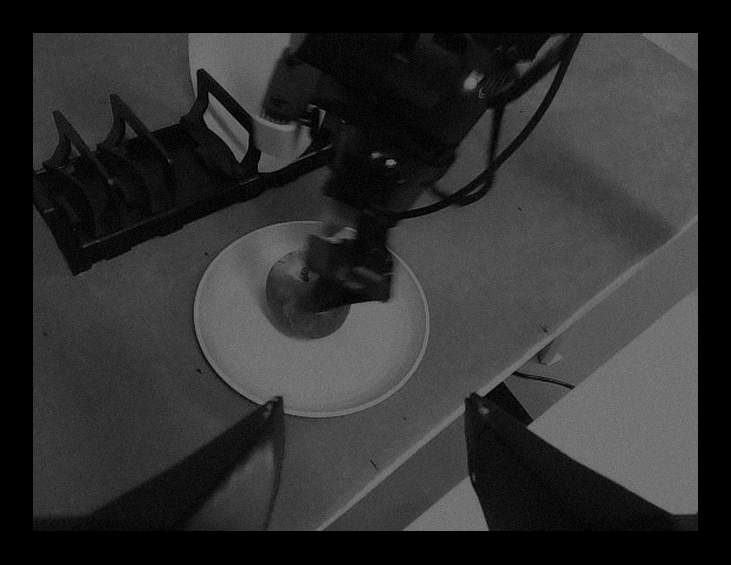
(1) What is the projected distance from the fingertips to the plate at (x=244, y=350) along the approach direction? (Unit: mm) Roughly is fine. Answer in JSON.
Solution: {"result_mm": 290}
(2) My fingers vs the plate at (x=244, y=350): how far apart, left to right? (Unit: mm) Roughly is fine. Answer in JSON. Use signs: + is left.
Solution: {"left_mm": 109}
